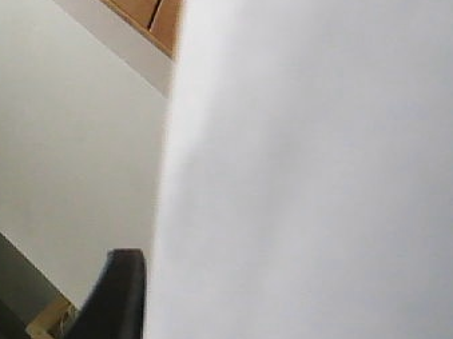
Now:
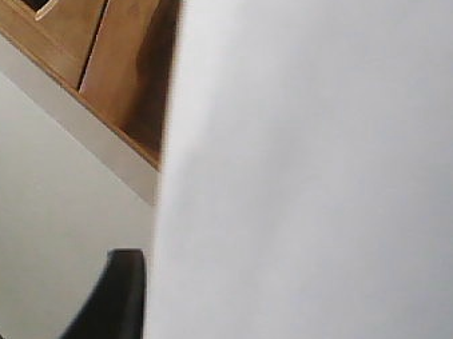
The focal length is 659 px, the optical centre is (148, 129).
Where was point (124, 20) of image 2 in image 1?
out of view
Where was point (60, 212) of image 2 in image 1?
[124, 153]
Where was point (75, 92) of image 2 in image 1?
[145, 31]
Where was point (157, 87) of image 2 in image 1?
hidden
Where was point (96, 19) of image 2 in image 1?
out of view
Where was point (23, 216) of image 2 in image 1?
[84, 160]
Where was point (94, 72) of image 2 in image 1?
[166, 10]
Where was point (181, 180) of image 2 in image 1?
moved
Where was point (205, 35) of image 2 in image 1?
moved
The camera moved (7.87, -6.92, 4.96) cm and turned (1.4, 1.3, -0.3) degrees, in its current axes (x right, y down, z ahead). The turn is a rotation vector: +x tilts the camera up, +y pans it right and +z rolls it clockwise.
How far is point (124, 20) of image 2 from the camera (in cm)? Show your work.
Match in image 1: out of view, so can't triangulate
Estimated depth ≈ 79.7 cm
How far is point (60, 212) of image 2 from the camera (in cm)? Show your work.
Match in image 1: (124, 153)
Lens distortion: small
Without the rotation = (124, 153) rotated by (-1.4, -1.3, 0.3) degrees = (109, 169)
Disparity in x = 109 − 60 = 49 px
Pixels from centre = 109 − 148 = -39 px
Depth = (focal length × move right − pixels from centre × move ahead) / disparity = (659 × 7.87 − (-39) × 4.96) / 49 = (5186.33 − (-193.44)) / 49 = 5379.77 / 49 = 109.8 cm
